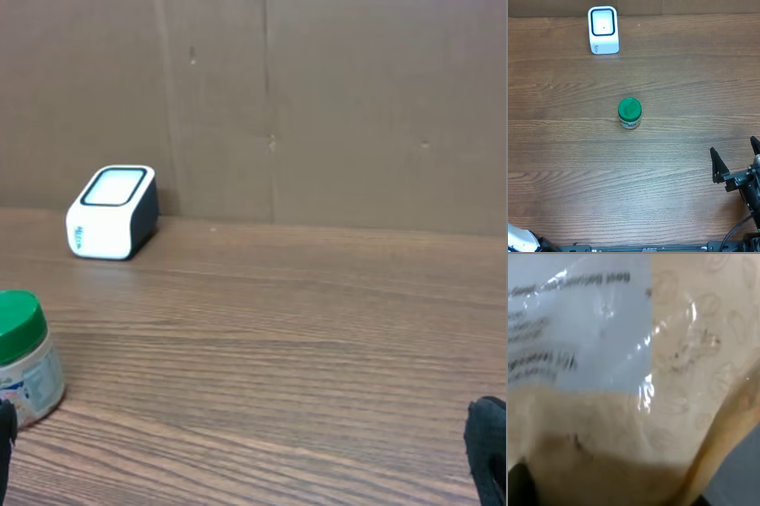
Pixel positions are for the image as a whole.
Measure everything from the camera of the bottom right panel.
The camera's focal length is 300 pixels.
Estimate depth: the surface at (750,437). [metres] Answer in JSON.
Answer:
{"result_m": 0.12}
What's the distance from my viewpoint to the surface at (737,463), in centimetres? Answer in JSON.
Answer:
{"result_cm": 12}
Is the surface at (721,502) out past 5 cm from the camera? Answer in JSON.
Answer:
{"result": true}
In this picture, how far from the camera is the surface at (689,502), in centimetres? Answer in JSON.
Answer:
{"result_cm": 7}
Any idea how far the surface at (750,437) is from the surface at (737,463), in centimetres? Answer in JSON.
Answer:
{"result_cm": 1}
